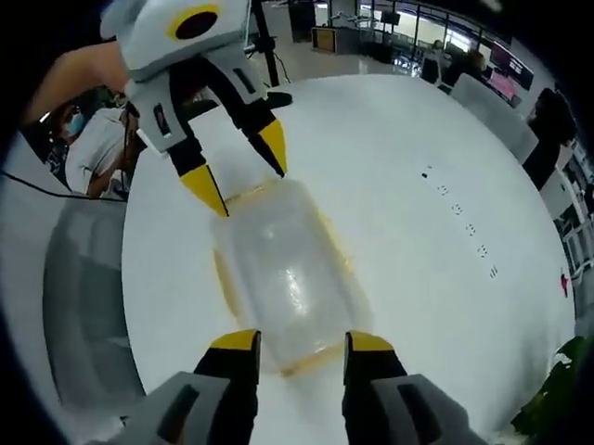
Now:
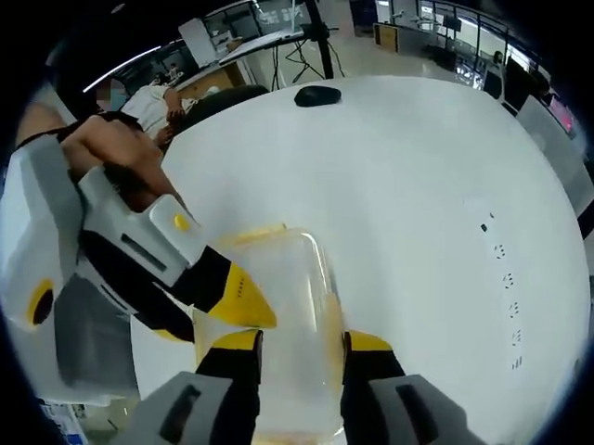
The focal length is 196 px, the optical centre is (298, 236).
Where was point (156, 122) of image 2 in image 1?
[116, 143]
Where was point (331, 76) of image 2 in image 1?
[277, 83]
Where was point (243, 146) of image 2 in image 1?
[215, 147]
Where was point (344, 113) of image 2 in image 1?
[298, 111]
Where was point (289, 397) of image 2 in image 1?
[309, 340]
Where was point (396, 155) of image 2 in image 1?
[346, 136]
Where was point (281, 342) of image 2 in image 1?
[288, 289]
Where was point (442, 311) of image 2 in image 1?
[410, 237]
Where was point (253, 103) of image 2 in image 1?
[215, 112]
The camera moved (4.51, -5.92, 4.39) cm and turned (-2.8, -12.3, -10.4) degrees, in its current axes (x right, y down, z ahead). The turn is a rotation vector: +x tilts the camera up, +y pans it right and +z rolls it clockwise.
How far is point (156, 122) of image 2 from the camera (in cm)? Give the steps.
Same point in image 1: (116, 143)
Lens distortion: too large to triangulate
Depth ≈ 64.8 cm
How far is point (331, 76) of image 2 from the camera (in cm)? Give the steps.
Same point in image 1: (277, 83)
Lens distortion: too large to triangulate
Depth ≈ 59.6 cm
